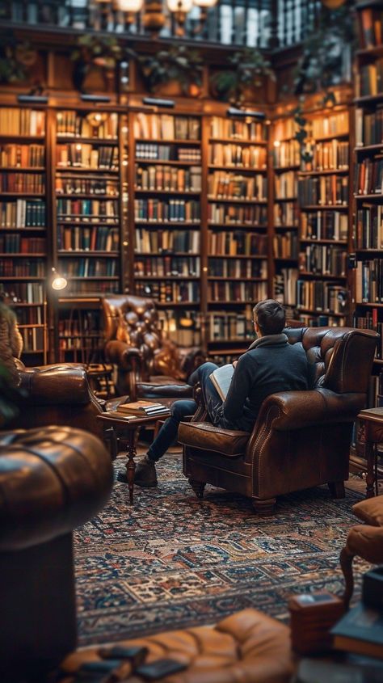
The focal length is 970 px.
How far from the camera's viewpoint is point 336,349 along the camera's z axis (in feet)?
19.4

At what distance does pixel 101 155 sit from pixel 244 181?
1551mm

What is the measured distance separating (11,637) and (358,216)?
16.5 ft

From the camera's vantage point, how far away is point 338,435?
5.98m

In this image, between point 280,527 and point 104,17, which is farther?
point 104,17

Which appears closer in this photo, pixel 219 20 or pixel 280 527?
pixel 280 527

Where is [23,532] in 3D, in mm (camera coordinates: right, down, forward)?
(-518, 586, 2988)

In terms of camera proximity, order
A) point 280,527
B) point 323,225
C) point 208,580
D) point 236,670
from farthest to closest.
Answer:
point 323,225 > point 280,527 > point 208,580 > point 236,670

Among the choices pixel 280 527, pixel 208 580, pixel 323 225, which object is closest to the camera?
pixel 208 580

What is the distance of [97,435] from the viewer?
6.27 metres

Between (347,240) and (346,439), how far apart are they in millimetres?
3364

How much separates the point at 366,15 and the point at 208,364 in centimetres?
321

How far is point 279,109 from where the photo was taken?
33.2 feet

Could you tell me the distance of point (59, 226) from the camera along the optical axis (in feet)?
31.4

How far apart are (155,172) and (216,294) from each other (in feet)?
4.65

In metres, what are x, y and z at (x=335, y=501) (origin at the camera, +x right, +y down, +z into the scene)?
(0.89, 0.99, 6.00)

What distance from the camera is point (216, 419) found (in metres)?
5.91

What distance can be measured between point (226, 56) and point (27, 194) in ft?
8.40

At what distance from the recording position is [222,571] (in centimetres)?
469

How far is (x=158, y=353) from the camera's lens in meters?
8.62

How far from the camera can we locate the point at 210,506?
591cm

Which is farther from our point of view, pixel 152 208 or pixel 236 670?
pixel 152 208

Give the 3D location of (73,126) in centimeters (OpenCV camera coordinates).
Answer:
(-116, -211, 955)
